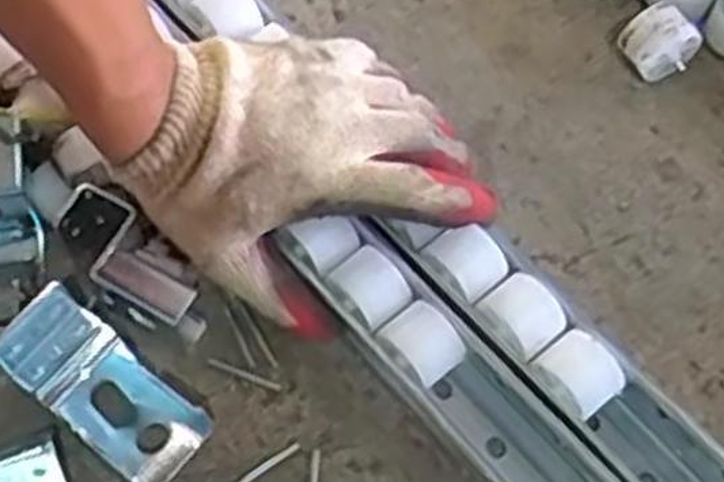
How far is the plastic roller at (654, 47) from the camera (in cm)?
54.2
